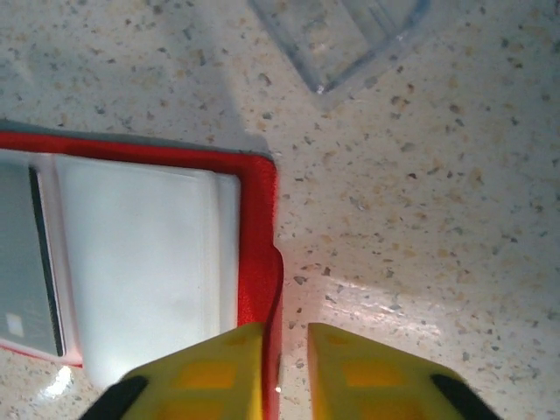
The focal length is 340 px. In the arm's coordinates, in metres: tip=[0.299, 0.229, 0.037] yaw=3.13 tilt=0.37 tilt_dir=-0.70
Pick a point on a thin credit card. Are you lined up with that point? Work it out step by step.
Thin credit card: pixel (30, 324)
Going straight down, the gripper lands at: (307, 297)
Gap right in the image ≈ -0.124 m
Gap up in the image ≈ -0.026 m
Image right, in the arm's axes = (cos(yaw), sin(yaw)) = (cos(3.13), sin(3.13)) = (-1.000, 0.012)
Image up, in the arm's axes = (-sin(yaw), cos(yaw)) = (-0.012, -1.000)
Move = gap right · image right + gap up · image up = -0.124 · (-1.000, 0.012) + (-0.026) · (-0.012, -1.000) = (0.124, 0.025) m
Goal = tip + move = (0.299, 0.229) + (0.124, 0.025) = (0.423, 0.254) m
Distance to move = √(0.124² + 0.025²) = 0.126 m
Lined up (within 0.02 m)? 0.126 ≥ 0.02, so no
